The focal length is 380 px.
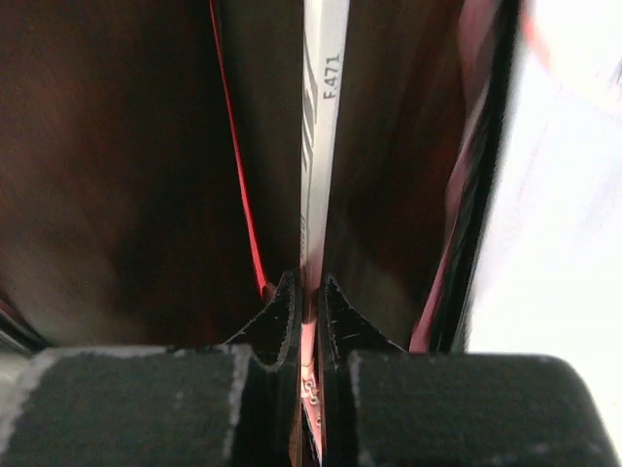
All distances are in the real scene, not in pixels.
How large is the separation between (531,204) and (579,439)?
0.302 meters

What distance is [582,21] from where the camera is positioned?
0.880ft

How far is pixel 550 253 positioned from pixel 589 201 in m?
0.045

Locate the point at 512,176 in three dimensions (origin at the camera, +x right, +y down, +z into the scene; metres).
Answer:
(0.159, -0.043, 0.293)

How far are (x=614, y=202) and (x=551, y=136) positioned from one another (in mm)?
64

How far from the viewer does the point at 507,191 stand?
11.60 inches

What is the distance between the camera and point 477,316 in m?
0.306

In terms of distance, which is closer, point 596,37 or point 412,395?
point 412,395

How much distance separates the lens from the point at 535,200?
0.285m

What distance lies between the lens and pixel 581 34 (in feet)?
0.882

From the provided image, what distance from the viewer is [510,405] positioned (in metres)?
0.030

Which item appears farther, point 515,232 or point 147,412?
point 515,232

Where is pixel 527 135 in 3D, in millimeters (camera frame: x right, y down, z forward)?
(168, -73, 287)

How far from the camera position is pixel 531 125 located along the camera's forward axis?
28.6cm

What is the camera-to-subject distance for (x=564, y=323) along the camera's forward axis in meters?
0.277
